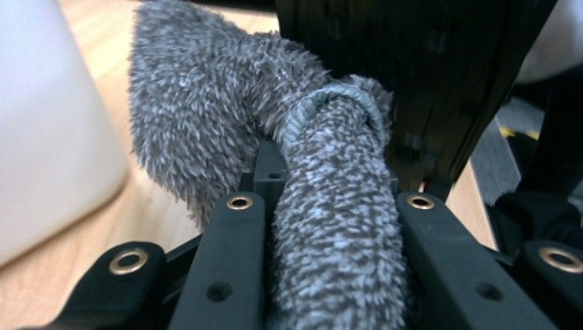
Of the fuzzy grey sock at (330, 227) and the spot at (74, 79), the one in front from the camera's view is the fuzzy grey sock at (330, 227).
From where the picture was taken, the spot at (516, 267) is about 6 centimeters away.
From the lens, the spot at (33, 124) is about 14 centimeters away.
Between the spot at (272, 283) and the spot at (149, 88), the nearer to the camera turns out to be the spot at (272, 283).
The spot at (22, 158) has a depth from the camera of 15 centimeters.
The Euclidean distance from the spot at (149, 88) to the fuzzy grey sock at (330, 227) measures 9 centimeters.
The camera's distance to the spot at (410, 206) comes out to 8 centimeters.
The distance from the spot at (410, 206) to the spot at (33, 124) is 17 centimeters.
